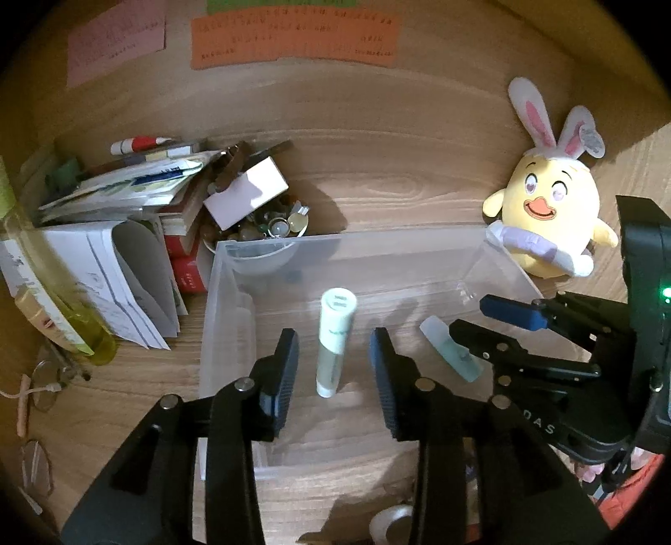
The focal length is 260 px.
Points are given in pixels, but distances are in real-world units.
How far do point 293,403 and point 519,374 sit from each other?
6.13 inches

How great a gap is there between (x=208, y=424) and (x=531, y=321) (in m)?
0.20

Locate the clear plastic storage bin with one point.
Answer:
(218, 302)

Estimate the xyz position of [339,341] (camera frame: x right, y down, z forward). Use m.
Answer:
(0.002, 0.034, 0.120)

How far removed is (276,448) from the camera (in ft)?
0.49

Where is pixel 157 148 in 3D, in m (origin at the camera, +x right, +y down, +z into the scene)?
(-0.175, -0.121, 0.188)

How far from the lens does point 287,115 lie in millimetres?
230

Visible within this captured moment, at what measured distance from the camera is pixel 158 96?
0.569ft

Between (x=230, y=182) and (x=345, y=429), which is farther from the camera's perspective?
(x=230, y=182)

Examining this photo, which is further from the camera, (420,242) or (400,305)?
(400,305)

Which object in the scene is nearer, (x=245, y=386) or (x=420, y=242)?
(x=245, y=386)

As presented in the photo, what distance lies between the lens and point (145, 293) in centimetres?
15.5

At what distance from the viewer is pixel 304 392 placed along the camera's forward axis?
0.18 metres

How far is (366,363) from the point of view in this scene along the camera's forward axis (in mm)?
206

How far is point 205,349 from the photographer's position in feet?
0.40

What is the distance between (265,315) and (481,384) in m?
0.21

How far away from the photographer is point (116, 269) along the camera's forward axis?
0.403ft

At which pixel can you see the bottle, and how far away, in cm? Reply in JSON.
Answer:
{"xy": [451, 352], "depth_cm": 19.7}

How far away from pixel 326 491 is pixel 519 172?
0.42m
